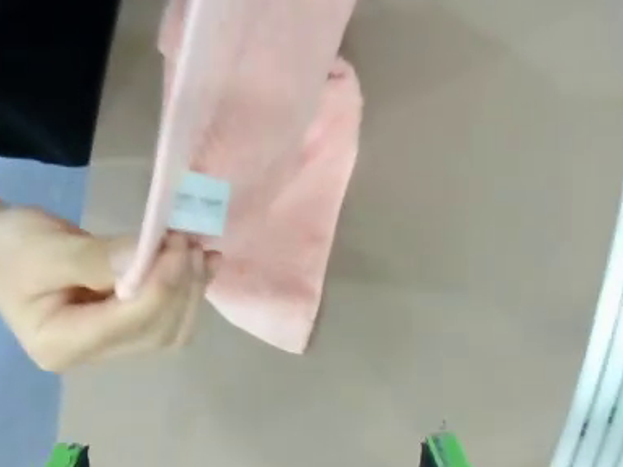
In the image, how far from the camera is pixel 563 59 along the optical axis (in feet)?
1.76

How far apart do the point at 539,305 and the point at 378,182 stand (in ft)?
0.66

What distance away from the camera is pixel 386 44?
590 millimetres

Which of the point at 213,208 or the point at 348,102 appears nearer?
the point at 213,208

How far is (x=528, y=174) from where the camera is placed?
0.55 m

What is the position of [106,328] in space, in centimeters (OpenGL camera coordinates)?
(-9.0, -4.1, -24.6)

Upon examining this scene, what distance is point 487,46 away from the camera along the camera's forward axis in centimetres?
55.9

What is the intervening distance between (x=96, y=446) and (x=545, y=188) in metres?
0.62

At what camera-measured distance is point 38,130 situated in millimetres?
637

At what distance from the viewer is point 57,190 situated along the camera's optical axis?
178.1 centimetres

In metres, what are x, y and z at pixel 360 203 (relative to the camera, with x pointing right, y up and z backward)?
(0.050, 0.031, -0.598)

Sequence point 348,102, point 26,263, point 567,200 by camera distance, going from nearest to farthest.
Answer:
1. point 26,263
2. point 567,200
3. point 348,102

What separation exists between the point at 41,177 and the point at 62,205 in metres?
0.14

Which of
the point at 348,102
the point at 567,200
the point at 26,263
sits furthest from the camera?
the point at 348,102

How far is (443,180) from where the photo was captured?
1.882 ft

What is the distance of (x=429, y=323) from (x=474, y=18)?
1.027ft

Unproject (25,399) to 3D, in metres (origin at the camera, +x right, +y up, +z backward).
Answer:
(-1.008, -0.576, -1.849)

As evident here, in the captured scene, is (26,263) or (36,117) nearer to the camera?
(26,263)

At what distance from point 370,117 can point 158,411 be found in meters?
0.42

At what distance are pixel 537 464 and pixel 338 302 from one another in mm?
271

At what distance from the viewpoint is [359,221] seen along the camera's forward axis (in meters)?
0.60

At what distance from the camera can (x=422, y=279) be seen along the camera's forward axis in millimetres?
580

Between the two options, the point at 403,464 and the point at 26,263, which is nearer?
the point at 26,263
